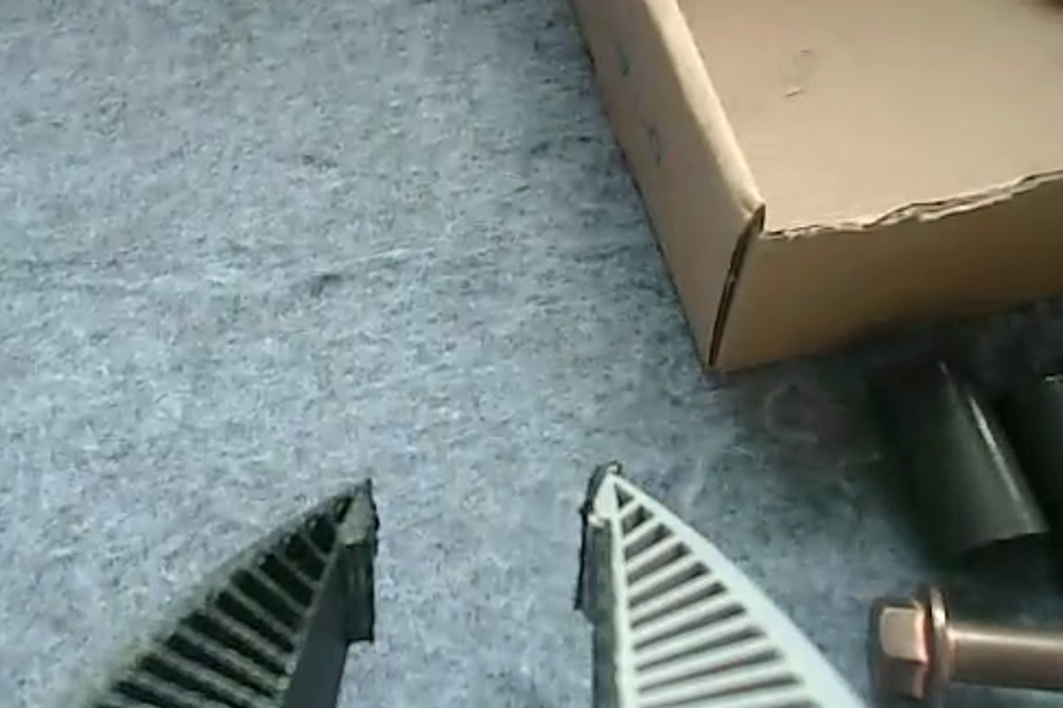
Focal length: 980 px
From where this photo was taken, how far away is the loose bolt?
A: 152 millimeters B: 273 millimeters
A
How long is the sleeves from one end to the other?
A: 33 millimeters B: 61 millimeters
A
If I drew a straight line from the sleeves seen at (959, 462) to the loose bolt seen at (1002, 652), how long would it be?
A: 97 millimeters B: 55 millimeters C: 31 millimeters
C
